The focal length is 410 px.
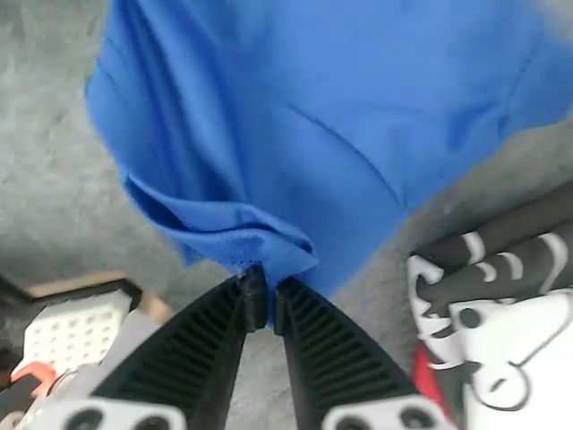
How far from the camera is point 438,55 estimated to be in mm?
183

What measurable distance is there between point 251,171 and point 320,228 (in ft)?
0.156

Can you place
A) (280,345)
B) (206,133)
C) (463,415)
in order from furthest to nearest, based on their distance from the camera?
(280,345) > (463,415) > (206,133)

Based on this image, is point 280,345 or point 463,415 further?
point 280,345

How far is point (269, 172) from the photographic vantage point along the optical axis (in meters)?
0.198

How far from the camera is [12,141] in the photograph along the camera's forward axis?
0.681 ft

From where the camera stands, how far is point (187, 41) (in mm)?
169

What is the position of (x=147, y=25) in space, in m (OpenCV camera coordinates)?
(-0.055, -0.075, 0.165)

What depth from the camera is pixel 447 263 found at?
0.687 feet

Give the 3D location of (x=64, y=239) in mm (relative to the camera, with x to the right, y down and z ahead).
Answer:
(-123, 16, 229)

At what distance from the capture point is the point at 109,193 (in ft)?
0.721

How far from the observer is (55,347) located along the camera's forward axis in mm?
234

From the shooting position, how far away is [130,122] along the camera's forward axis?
16.8cm

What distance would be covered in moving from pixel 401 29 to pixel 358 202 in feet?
0.267

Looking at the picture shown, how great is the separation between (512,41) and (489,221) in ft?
0.294

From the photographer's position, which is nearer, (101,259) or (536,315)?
(536,315)

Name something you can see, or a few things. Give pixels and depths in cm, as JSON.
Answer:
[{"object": "blue shirt", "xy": [312, 116], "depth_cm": 19.3}]

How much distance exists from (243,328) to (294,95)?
0.376 ft
